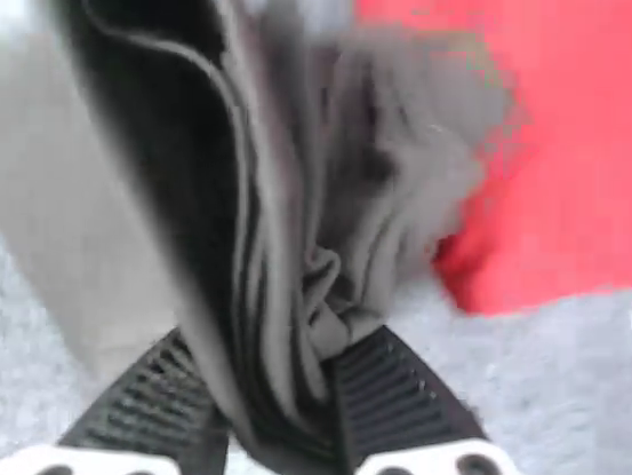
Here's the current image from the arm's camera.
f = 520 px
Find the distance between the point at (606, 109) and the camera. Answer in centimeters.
approx. 15.8 centimeters
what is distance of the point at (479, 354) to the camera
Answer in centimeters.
approx. 20.7 centimeters
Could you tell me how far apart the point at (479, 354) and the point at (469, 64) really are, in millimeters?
approx. 112 millimeters
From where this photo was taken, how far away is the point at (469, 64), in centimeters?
approx. 15.5 centimeters
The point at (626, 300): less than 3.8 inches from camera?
no
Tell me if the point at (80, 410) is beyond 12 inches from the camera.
no
